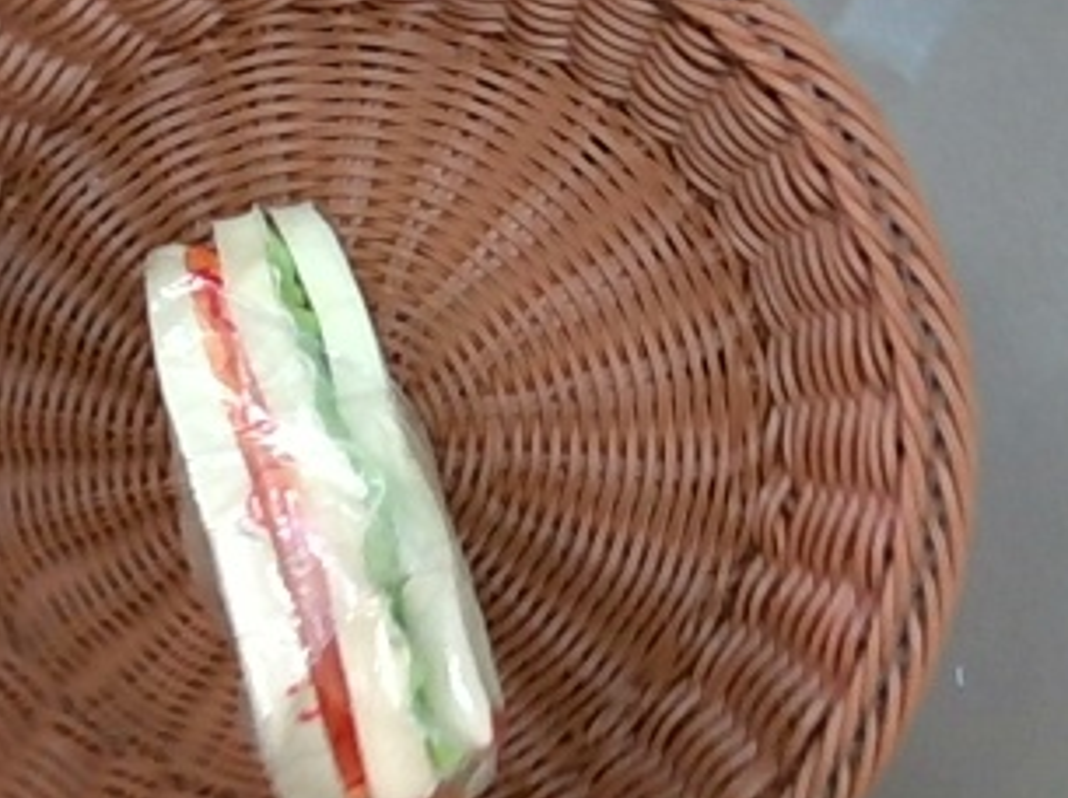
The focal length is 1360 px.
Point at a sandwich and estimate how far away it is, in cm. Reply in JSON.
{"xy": [313, 530], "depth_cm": 27.9}
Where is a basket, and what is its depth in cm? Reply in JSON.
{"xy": [674, 232], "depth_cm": 34.3}
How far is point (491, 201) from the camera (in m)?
0.34
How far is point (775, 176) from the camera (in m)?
0.31
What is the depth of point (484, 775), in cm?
26.4
